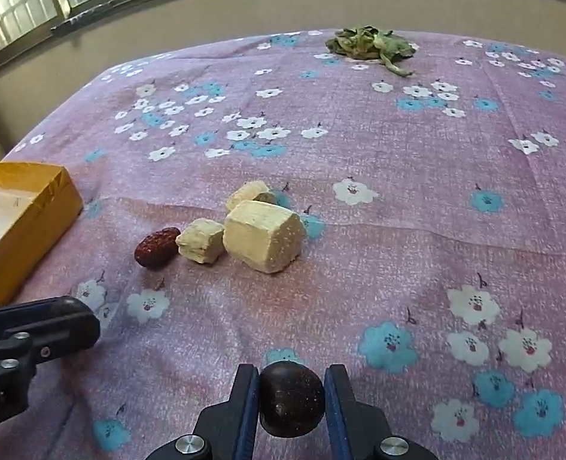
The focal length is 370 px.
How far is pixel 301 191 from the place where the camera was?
233 millimetres

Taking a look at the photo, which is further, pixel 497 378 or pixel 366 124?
pixel 366 124

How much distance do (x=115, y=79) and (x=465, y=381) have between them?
0.632 metres

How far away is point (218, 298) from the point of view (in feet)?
0.603

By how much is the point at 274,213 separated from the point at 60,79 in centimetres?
168.7

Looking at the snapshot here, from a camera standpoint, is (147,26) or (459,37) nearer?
(459,37)

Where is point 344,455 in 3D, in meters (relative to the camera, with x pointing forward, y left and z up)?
(0.070, -0.014, -0.049)

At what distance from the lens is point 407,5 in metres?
0.940

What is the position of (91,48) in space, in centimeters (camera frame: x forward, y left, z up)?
(123.4, 77.6, 77.0)

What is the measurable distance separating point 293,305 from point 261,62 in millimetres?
377

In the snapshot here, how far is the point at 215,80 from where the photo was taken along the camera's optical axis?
0.427 metres

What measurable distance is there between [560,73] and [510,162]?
28.5cm

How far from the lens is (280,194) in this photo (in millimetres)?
234

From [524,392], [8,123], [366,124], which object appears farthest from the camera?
[8,123]

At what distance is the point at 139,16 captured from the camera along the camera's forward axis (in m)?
1.125

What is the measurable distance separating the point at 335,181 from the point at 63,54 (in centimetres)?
160.3

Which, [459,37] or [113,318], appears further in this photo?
[459,37]

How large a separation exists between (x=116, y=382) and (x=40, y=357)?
0.044 meters

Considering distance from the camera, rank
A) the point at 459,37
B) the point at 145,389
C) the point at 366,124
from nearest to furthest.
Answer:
the point at 145,389 < the point at 366,124 < the point at 459,37

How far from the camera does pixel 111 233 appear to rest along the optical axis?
234 mm

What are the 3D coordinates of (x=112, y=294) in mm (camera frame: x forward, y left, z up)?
(199, 102, -36)

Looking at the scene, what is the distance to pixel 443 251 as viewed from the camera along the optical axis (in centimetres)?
18.1

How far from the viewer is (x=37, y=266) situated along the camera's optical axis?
0.777 ft
